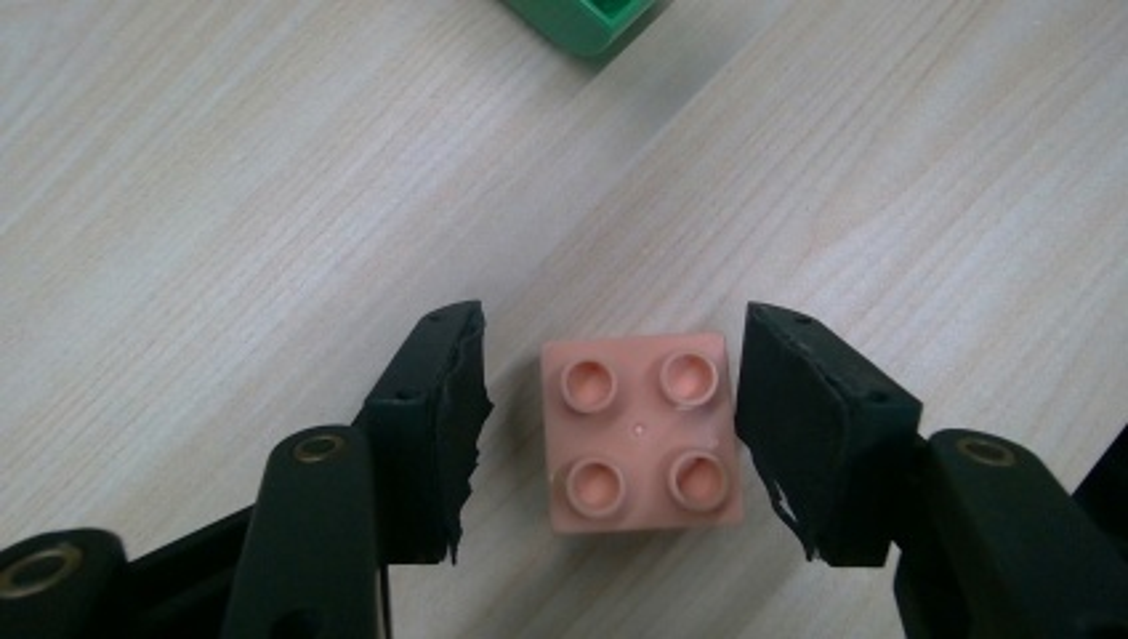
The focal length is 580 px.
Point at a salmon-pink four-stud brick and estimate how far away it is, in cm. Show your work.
Position in the image: (639, 437)
Edge pixels: (545, 438), (734, 427)
Size in pixels = √((734 - 545)² + (438 - 427)²) = 189 px
Real size ≈ 3.0 cm
Depth = focal length × real size / size in pixels = 580 × 3.0 / 189 = 9.2 cm
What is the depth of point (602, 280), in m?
0.121
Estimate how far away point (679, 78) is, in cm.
12.8
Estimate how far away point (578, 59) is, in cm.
12.9
